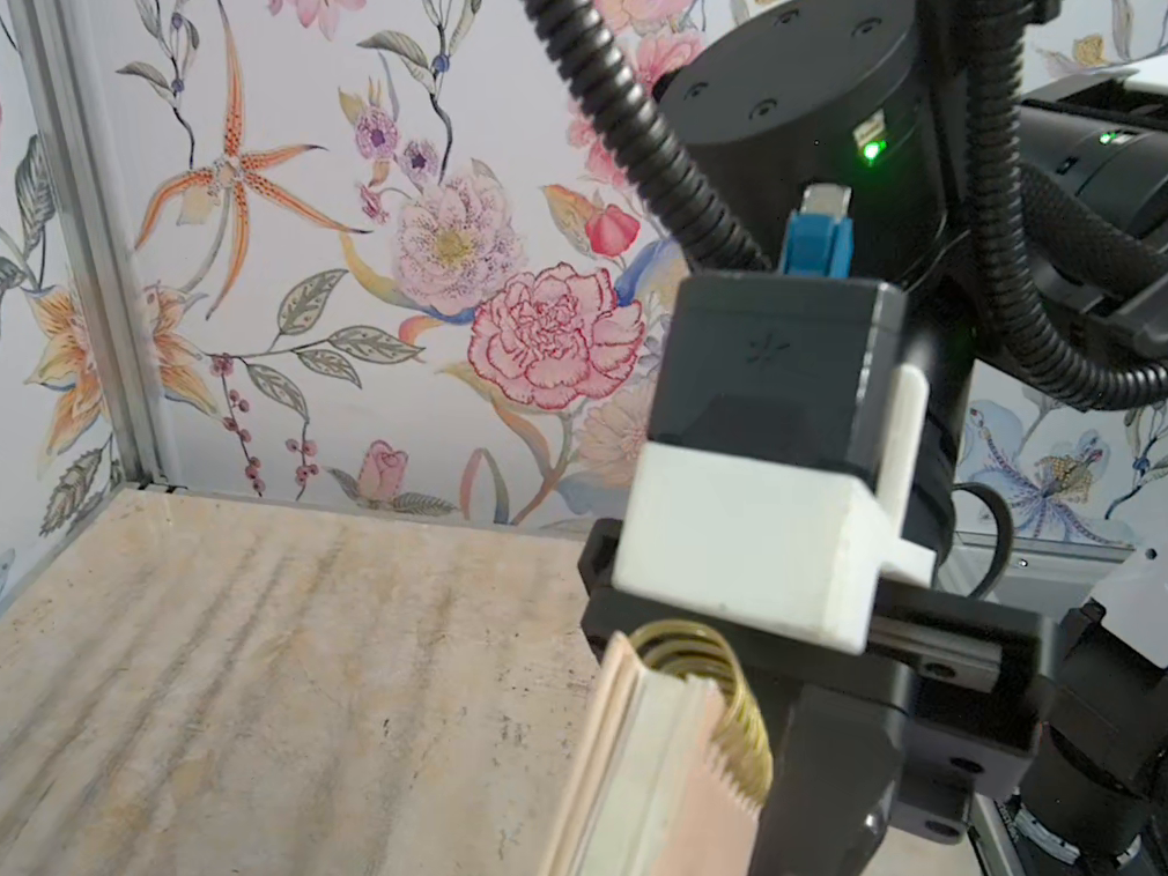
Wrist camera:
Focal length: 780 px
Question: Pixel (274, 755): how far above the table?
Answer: Approximately 0mm

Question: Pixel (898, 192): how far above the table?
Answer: Approximately 384mm

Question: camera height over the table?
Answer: Approximately 418mm

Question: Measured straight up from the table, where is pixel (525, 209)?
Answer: Approximately 257mm

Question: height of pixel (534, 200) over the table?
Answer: Approximately 264mm

